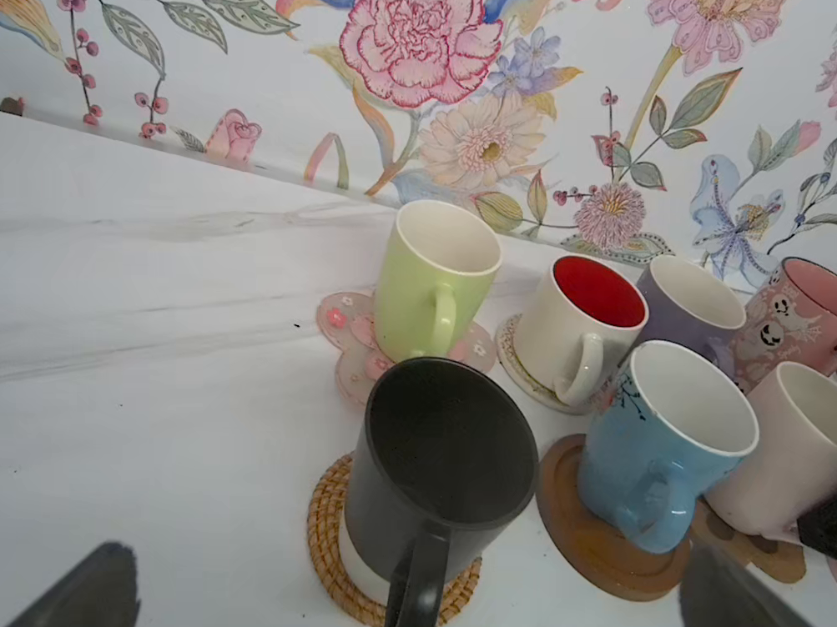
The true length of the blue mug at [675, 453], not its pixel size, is 0.118m.
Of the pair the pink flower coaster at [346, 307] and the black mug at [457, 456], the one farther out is the pink flower coaster.
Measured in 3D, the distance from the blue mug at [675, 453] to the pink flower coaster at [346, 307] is 0.264m.
